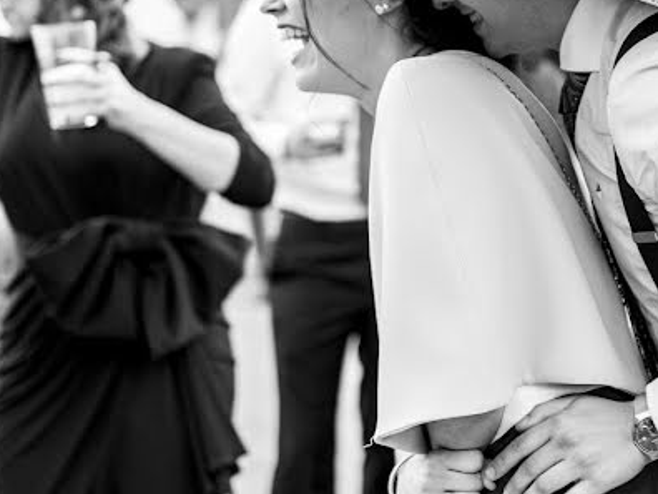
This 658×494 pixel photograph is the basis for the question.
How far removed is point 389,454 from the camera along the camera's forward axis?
176 inches

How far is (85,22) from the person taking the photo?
3243 mm

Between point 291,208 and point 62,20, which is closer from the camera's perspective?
point 62,20

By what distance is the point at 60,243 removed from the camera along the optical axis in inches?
132

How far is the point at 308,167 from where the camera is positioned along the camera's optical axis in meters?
4.67

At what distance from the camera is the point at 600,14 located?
185 cm

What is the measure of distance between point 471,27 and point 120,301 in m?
1.52

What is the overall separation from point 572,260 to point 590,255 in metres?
0.07

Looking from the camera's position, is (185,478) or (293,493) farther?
(293,493)

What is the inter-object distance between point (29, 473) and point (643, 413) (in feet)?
6.41

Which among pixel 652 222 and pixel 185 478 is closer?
pixel 652 222

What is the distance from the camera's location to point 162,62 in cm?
350

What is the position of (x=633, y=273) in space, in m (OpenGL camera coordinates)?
(0.35, -0.03, -1.87)

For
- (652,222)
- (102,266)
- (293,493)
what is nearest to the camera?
(652,222)

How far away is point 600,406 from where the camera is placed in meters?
1.78

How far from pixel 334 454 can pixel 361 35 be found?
2.67 meters

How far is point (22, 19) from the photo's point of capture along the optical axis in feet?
11.1

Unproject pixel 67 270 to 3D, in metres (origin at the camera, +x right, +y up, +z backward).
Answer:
(-0.53, -0.05, -3.34)

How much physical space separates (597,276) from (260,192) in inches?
65.3

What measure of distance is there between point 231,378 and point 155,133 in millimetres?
685

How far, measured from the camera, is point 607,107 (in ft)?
5.84

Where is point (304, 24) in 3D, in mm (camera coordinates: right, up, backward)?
(-31, 283, -2062)

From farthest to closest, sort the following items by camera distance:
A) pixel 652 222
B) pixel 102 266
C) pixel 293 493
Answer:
pixel 293 493, pixel 102 266, pixel 652 222
